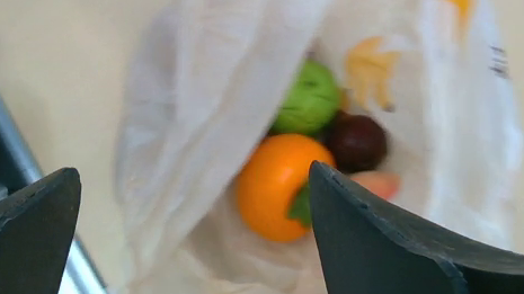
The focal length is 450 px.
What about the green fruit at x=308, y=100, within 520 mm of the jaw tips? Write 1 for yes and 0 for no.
1
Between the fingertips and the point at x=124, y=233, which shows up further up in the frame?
the fingertips
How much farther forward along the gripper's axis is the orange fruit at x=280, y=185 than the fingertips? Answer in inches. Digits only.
3.5
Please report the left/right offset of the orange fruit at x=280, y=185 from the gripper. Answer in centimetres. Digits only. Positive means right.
+5.7
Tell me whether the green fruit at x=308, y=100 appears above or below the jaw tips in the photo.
above
